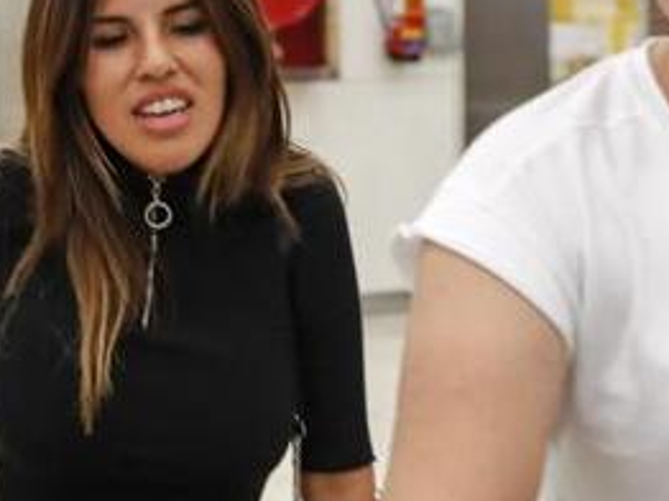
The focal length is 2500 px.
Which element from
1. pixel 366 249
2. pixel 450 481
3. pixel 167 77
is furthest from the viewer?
pixel 366 249

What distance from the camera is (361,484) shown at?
309 centimetres

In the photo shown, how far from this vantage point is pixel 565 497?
1.73m

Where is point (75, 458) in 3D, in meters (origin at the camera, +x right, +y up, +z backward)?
(-0.30, -0.24, -2.90)

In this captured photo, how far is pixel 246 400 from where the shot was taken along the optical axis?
2.94m

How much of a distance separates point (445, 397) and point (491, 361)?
1.4 inches

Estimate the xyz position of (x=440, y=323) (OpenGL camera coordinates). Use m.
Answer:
(0.07, -0.05, -1.59)

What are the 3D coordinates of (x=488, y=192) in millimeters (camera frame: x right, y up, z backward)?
(100, 37, -1625)

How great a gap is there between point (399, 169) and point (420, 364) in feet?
33.4

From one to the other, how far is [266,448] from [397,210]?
8829 mm

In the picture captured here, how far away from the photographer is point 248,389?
2.95m

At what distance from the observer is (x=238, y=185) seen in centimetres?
300

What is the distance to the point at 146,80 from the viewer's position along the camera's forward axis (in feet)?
9.75

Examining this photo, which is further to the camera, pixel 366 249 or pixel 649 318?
pixel 366 249

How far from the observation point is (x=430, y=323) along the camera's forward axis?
1.60 meters

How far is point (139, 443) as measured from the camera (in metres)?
2.90

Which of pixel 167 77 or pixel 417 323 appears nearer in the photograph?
pixel 417 323

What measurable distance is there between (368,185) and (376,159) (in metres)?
0.12

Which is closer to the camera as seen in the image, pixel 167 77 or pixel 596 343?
pixel 596 343

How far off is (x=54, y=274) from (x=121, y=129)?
19 centimetres

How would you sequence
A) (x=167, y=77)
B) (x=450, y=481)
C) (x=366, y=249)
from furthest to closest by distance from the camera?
(x=366, y=249)
(x=167, y=77)
(x=450, y=481)

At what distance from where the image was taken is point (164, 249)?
9.86 feet

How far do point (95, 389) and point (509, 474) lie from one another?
1.36m
